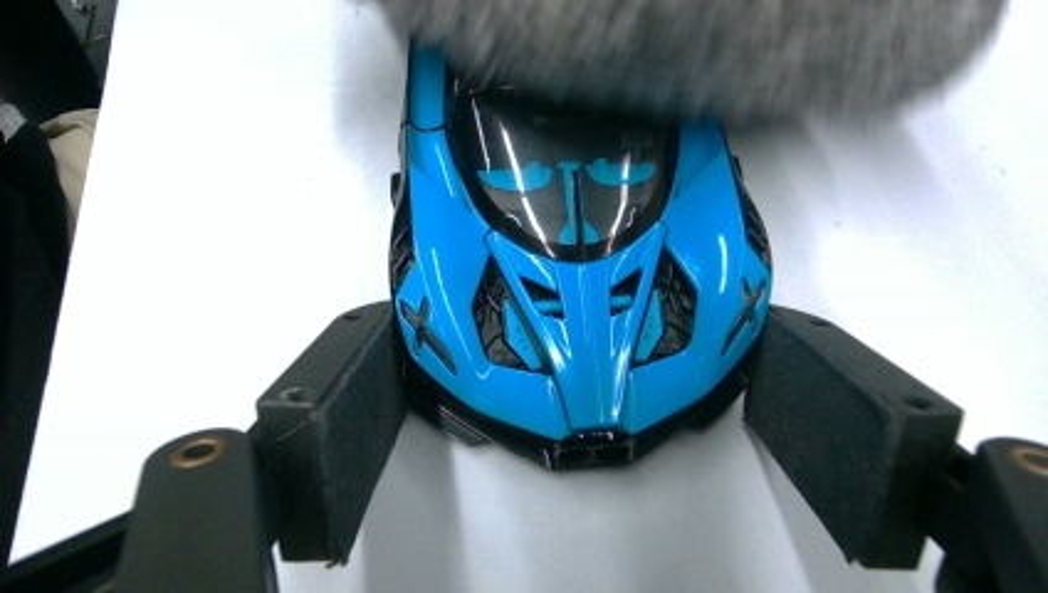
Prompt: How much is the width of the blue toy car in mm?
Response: 59

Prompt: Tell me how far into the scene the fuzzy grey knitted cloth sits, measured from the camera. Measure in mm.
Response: 92

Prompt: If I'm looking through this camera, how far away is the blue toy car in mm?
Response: 83

